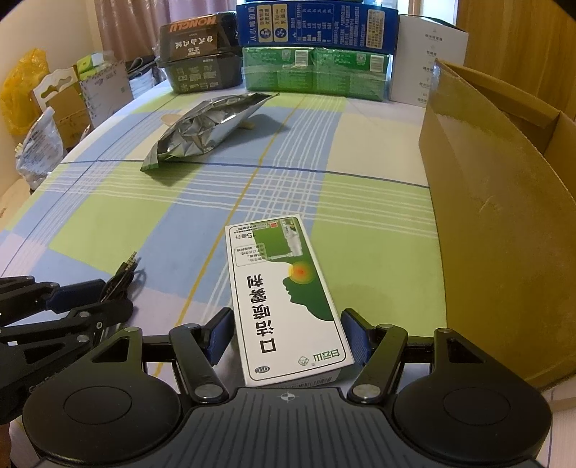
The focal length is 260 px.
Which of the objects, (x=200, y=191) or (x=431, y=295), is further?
(x=200, y=191)

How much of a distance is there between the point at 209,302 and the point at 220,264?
1.37 inches

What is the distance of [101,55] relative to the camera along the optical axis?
2.831 feet

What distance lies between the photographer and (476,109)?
132 mm

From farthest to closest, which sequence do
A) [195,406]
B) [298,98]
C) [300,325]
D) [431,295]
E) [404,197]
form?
1. [298,98]
2. [404,197]
3. [431,295]
4. [300,325]
5. [195,406]

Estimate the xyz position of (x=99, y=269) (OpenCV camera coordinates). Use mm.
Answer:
(-173, 19, 205)

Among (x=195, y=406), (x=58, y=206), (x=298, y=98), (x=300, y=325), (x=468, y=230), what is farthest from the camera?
(x=298, y=98)

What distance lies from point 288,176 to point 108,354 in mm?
245

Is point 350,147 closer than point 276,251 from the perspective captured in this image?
No

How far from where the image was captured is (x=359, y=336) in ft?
0.351

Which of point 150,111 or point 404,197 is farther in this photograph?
point 150,111

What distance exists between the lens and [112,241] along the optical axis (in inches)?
8.96

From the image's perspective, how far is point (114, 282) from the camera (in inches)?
6.85

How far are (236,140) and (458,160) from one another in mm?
270

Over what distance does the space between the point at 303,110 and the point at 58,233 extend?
0.395 meters

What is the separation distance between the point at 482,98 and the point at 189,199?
27.2 centimetres

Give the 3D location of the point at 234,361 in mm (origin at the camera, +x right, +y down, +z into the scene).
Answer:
(-32, 70, 155)

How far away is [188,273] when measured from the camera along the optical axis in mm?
202

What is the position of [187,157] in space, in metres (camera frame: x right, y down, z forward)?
(-0.128, -0.118, 0.320)

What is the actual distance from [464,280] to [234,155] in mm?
278

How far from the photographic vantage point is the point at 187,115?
27.6 centimetres

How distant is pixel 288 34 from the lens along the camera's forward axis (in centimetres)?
36.0

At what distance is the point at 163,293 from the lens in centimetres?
19.0
